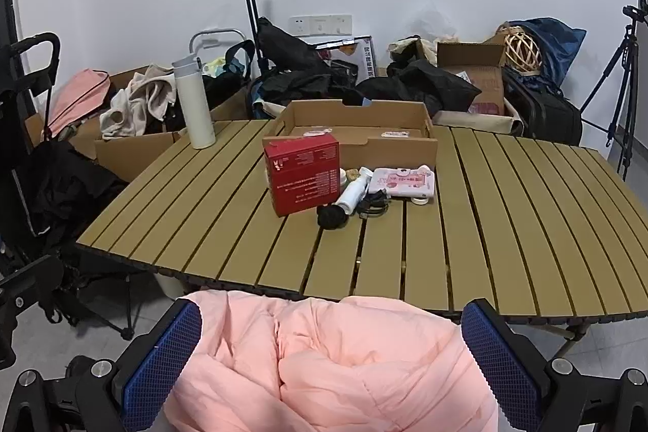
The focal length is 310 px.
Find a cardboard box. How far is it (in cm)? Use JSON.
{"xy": [301, 166], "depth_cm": 42.3}
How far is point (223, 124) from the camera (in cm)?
79.0
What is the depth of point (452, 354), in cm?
22.0
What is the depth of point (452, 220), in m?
0.44
